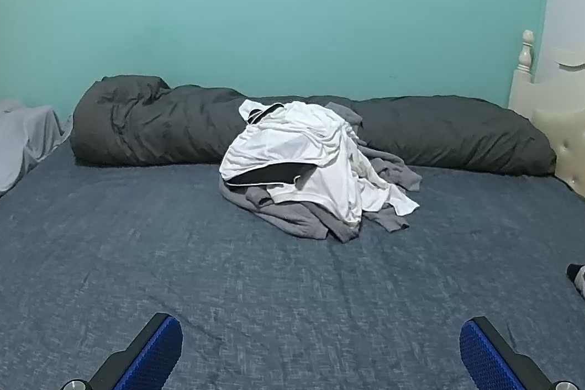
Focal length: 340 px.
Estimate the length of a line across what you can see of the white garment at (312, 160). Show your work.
True size ≈ 46.4 cm
Edge pixels: (243, 131), (418, 205)
Apparent size = √((418 - 243)² + (205 - 131)²) = 190 px
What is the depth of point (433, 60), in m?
1.098
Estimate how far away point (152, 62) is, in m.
0.963
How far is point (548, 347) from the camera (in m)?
0.452
